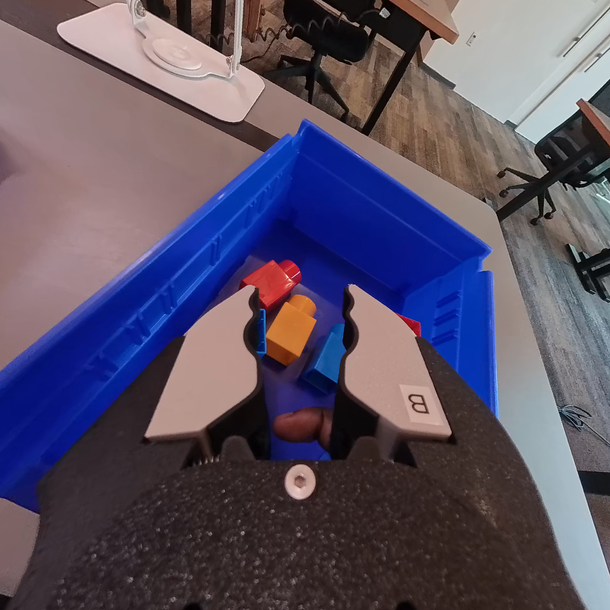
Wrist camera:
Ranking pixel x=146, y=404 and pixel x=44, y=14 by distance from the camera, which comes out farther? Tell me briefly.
Looks like pixel x=44, y=14.

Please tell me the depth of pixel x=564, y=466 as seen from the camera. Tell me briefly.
Approximately 0.292 m.

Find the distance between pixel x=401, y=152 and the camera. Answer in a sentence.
It's 2.106 m away.

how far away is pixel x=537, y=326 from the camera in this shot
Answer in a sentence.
It's 1.680 m away.

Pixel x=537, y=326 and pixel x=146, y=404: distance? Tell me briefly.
Around 2.251 m, point to point.

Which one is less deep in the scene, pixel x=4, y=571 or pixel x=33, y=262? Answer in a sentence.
Pixel x=4, y=571 is nearer the lens.

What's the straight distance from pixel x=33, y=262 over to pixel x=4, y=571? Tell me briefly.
Somewhere around 0.185 m.

